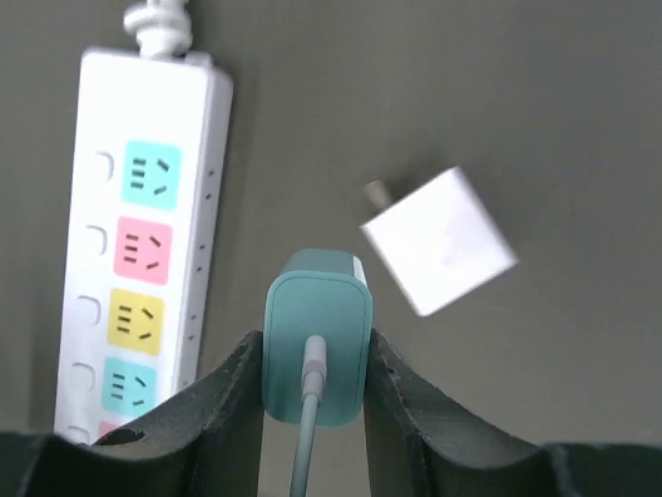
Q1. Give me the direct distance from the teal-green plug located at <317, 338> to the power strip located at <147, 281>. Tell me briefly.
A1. That's roughly 7.0 in.

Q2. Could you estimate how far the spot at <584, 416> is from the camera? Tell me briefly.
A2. Close to 10.5 in.

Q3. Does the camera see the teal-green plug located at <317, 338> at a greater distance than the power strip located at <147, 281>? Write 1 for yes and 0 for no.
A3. 0

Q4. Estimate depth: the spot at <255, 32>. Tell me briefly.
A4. That's 10.9 in.

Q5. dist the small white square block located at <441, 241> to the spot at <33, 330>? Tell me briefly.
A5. Roughly 10.9 in in a straight line.

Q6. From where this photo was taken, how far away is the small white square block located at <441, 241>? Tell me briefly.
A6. I'd estimate 9.4 in.

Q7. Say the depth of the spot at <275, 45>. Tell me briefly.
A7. It's roughly 10.9 in from the lens.

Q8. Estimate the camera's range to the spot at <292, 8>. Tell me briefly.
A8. Around 10.7 in.

